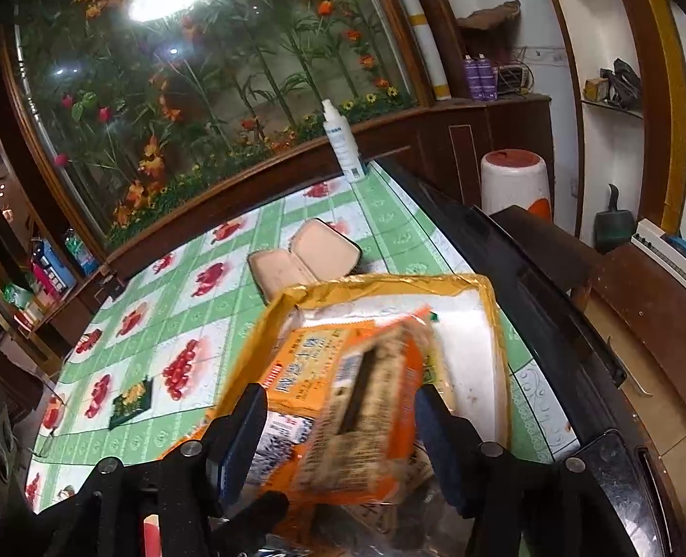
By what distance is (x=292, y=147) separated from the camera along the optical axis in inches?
48.86

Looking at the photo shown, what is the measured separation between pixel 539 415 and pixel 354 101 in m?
1.378

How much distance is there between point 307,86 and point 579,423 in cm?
143.1

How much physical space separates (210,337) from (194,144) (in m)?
1.192

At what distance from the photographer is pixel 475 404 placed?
180 millimetres

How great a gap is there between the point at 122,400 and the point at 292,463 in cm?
30.0

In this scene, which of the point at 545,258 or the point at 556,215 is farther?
the point at 556,215

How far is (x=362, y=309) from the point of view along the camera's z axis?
27.4cm

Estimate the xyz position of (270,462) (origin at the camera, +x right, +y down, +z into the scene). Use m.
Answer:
(-0.050, 0.127, 0.179)

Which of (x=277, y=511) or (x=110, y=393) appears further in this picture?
(x=110, y=393)

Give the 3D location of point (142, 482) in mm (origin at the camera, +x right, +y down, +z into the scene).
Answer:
(-55, 53, 55)

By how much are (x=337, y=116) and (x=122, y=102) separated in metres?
1.199

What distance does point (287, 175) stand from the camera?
1258 millimetres

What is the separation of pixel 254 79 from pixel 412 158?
31.53 inches

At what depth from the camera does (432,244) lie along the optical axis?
335mm

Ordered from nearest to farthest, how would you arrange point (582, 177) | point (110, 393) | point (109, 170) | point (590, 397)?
point (590, 397) < point (110, 393) < point (582, 177) < point (109, 170)

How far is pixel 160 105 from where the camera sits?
1014 millimetres

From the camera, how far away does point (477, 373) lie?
7.75 inches

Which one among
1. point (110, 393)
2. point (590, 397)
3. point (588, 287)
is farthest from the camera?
point (588, 287)

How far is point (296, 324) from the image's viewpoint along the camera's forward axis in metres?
0.290

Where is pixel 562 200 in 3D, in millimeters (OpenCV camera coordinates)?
(1145, -441, 1255)

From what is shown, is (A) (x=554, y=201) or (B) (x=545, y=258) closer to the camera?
(B) (x=545, y=258)

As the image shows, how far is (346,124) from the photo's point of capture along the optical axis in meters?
0.527
